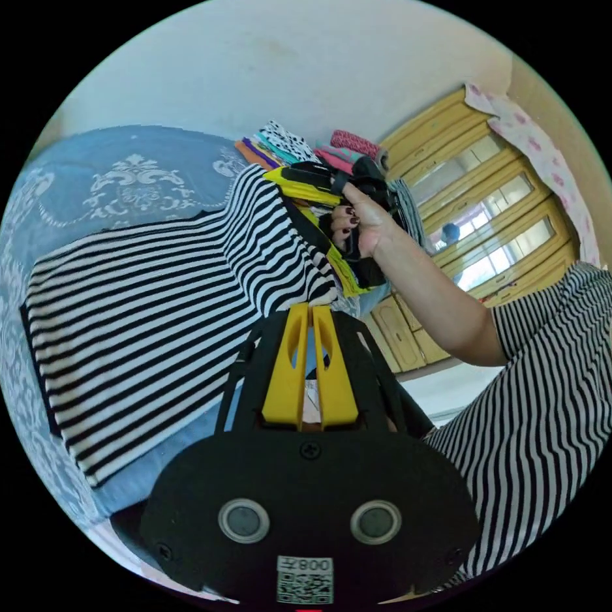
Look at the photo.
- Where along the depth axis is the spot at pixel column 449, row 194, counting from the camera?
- 155.3 cm
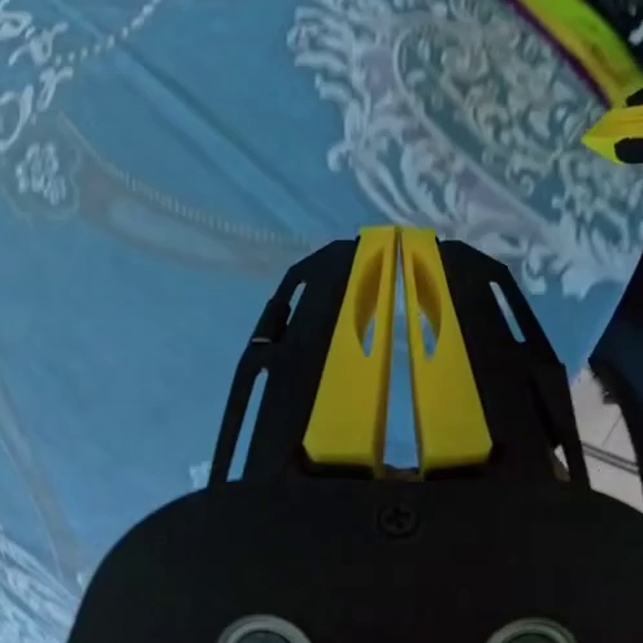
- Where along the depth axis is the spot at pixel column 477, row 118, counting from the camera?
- 38.8 cm
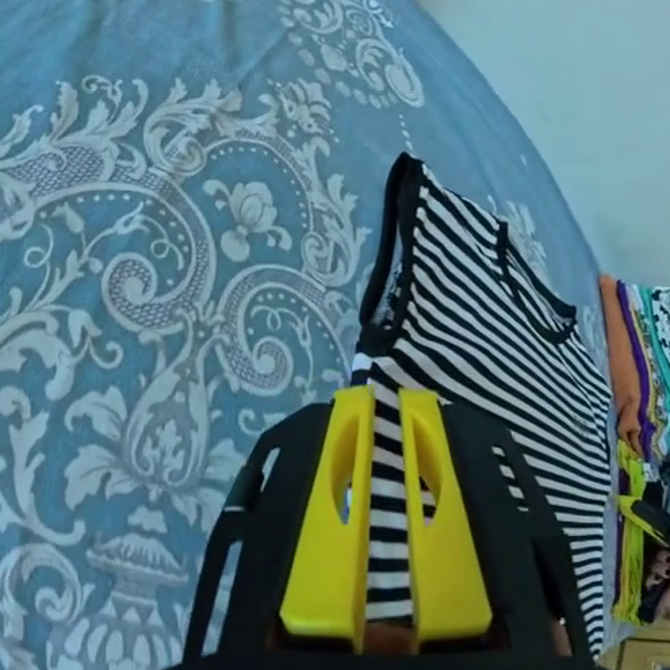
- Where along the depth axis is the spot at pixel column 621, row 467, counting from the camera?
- 105.0 cm
